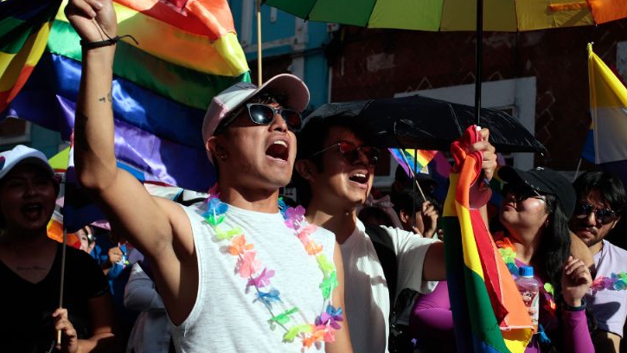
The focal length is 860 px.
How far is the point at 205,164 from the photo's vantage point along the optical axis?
4508 mm

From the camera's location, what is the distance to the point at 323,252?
2758 millimetres

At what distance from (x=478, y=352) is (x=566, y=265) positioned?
3.08 ft

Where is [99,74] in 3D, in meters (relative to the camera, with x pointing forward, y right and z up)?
(2.21, -0.55, 0.26)

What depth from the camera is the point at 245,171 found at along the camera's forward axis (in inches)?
106

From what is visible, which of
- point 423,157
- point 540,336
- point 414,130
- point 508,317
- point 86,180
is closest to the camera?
point 86,180

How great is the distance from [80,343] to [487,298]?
5.36 ft

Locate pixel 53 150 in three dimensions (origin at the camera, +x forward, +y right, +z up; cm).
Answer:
(1827, -552, 56)

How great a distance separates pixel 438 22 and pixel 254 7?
31.7 ft

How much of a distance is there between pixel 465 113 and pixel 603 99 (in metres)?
0.86

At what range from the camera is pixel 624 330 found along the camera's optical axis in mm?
4548

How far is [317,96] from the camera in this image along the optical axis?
41.5 feet

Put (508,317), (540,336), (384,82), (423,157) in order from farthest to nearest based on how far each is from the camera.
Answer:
1. (384,82)
2. (423,157)
3. (540,336)
4. (508,317)

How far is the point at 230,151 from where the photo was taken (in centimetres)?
275

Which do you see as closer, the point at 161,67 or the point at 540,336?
the point at 540,336

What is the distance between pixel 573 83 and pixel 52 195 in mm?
7039

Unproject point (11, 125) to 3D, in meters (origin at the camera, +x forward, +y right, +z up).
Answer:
(19.55, -6.85, 1.17)

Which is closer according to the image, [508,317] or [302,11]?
[508,317]

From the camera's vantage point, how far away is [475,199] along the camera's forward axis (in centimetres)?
313

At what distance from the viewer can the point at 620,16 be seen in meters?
3.72

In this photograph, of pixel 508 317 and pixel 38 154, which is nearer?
pixel 508 317

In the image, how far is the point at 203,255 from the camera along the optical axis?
250cm

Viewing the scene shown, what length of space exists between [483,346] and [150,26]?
105 inches
